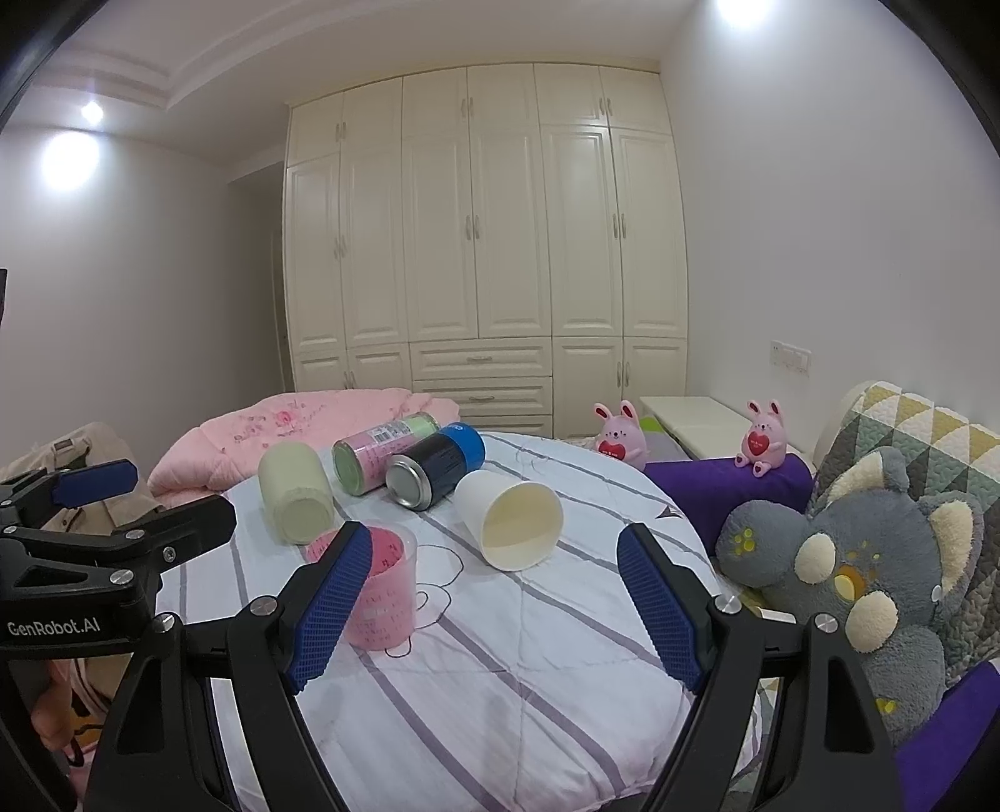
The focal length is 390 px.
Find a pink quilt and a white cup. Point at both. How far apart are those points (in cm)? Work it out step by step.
Pink quilt: at (217, 455), depth ~ 91.8 cm
White cup: at (512, 517), depth ~ 28.7 cm
Difference in the image plane ~ 82.5 cm
Depth difference = 91.8 - 28.7 = 63.1 cm
Straight-line distance = sqrt(difference in the image plane**2 + depth difference**2) = sqrt(82.5**2 + 63.1**2) = 103.9 cm
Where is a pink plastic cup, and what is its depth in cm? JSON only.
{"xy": [383, 618], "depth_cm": 20.2}
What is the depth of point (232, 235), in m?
2.422
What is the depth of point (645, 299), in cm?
194.1
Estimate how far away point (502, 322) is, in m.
2.041
